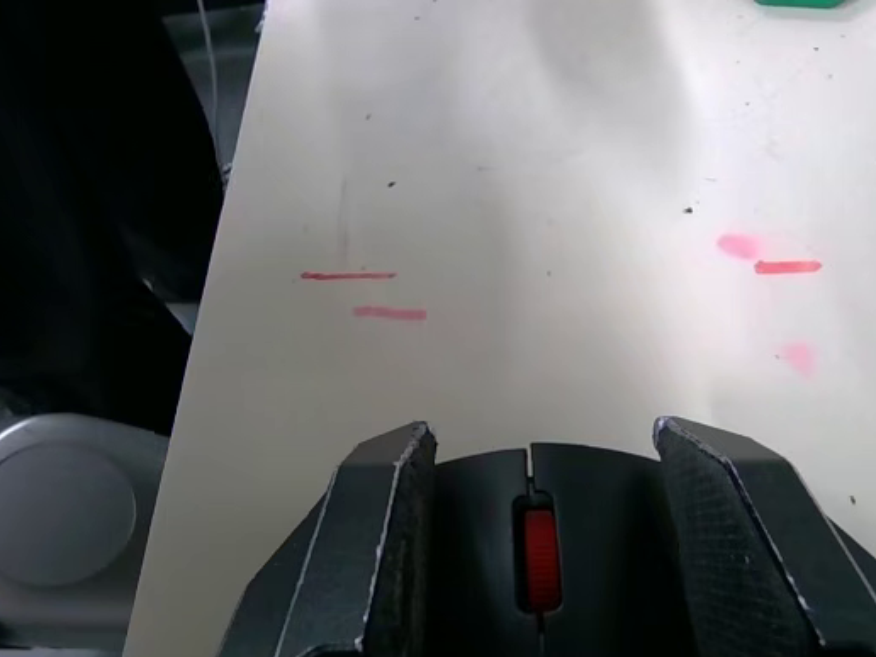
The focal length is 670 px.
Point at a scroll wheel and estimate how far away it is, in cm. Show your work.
Location: (542, 547)
Endpoints: (540, 509), (544, 611)
Size in pixels = sqrt((544 - 540)**2 + (611 - 509)**2) = 102 px
Physical size ~ 1.4 cm
Distance from the camera = focal length * physical size / size in pixels = 670 * 1.4 / 102 = 9.2 cm
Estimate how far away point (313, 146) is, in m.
0.162
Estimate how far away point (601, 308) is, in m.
0.135
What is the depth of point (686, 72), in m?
0.165
